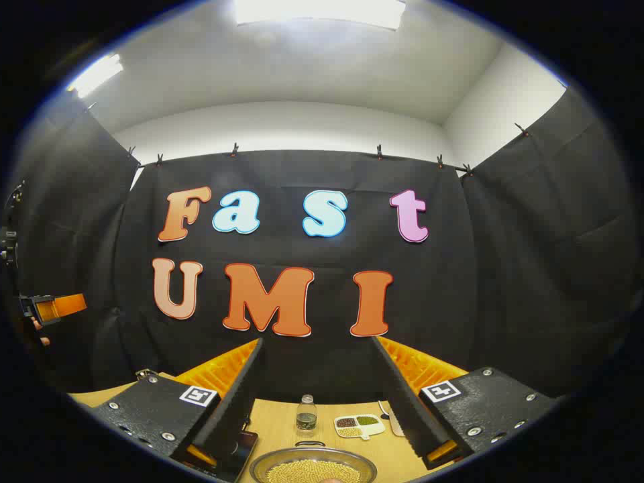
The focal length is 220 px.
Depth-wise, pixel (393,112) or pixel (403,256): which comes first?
Pixel (403,256).
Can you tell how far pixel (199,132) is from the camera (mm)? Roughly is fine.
1914 mm.
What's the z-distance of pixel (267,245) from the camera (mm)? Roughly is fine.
808 mm.
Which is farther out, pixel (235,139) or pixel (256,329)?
Pixel (235,139).
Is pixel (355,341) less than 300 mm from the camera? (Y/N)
N.
